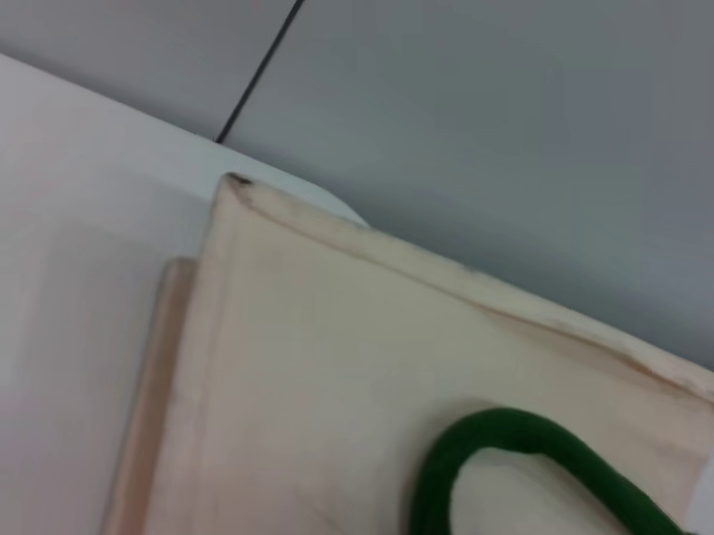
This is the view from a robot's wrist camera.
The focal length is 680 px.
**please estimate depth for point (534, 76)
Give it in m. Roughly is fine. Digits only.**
0.29

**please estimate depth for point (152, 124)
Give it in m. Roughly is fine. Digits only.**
0.30

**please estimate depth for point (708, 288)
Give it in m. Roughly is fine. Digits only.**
0.40

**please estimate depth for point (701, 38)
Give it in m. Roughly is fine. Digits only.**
0.28

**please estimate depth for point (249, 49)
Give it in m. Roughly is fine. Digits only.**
0.29

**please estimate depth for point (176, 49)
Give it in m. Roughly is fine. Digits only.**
0.29

